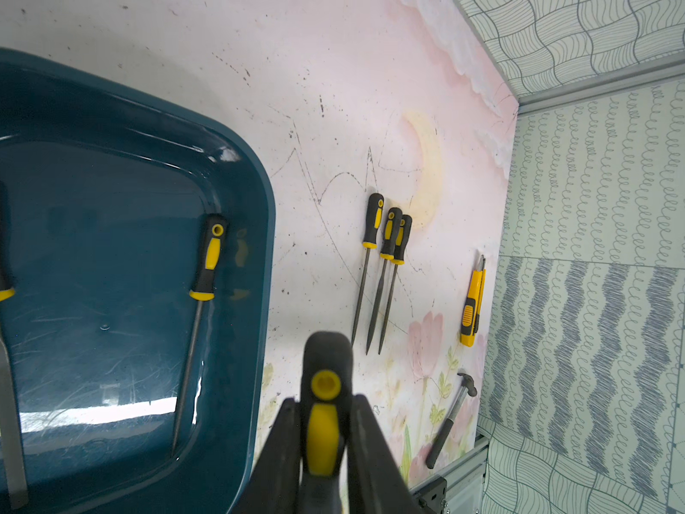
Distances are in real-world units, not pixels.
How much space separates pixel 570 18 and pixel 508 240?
1.321 ft

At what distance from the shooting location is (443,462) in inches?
21.32

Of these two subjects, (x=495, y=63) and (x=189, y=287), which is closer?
(x=189, y=287)

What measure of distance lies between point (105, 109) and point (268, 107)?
139 millimetres

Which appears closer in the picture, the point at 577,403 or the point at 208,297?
the point at 208,297

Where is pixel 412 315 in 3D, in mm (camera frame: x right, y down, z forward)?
(102, 81, 437)

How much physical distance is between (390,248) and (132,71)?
0.291 meters

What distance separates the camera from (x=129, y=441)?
0.196m

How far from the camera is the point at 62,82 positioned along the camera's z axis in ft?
0.372

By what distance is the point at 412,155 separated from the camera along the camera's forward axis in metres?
0.406

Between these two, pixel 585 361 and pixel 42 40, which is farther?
pixel 585 361

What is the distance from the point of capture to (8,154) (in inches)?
5.55

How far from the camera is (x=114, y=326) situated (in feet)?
0.603

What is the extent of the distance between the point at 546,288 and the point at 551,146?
0.989ft

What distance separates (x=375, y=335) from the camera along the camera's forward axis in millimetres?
381

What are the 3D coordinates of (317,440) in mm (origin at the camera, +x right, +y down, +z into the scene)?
(-6, 42, 71)

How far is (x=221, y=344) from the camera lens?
8.86 inches
